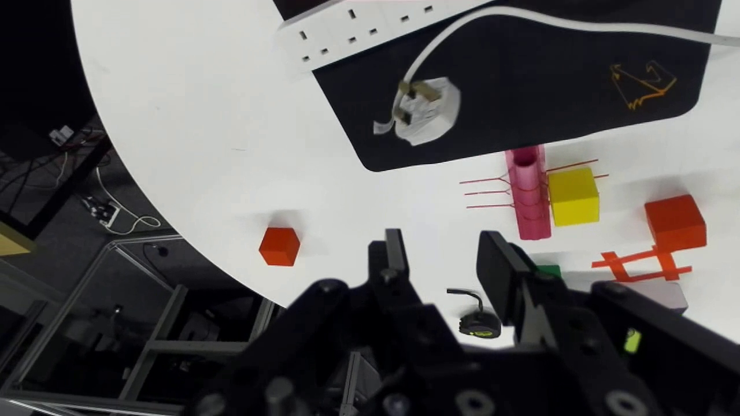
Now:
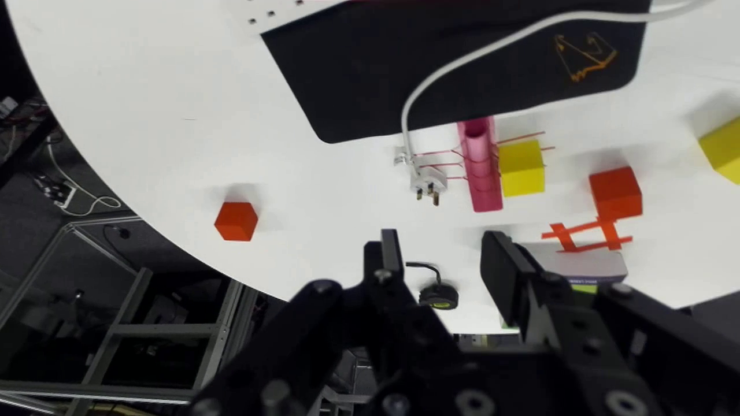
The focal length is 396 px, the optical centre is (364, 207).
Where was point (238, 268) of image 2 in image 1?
[277, 292]
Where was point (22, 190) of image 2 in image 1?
[71, 210]
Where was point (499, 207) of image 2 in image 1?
[548, 234]
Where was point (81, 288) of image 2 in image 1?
[119, 303]
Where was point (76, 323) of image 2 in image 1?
[114, 337]
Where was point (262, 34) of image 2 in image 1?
[314, 71]
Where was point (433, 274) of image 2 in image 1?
[475, 301]
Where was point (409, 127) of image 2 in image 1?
[457, 157]
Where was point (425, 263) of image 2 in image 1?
[467, 290]
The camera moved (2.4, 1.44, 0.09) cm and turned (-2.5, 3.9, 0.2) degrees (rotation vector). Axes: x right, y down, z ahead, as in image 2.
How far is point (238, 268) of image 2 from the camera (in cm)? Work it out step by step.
In image 1: (277, 292)
Lens distortion: small
With the camera's turn undone = (277, 292) rotated by (2.5, -3.9, -0.2) degrees = (249, 276)
Shift in x = 249 - 238 = 11 px
Pixels from centre = 249 - 364 = -115 px
Depth = (focal length × move right - pixels from centre × move ahead) / shift = (396 × 2.4 - (-115) × 0.09) / 11 = (950.4 - (-10.35)) / 11 = 960.75 / 11 = 87.3 cm
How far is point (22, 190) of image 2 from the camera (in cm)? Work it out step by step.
In image 1: (71, 210)
Lens distortion: small
With the camera's turn undone = (71, 210) rotated by (2.5, -3.9, -0.2) degrees = (27, 194)
Shift in x = 27 - 22 = 5 px, too small to triangulate
Depth by eye ≈ 205.2 cm
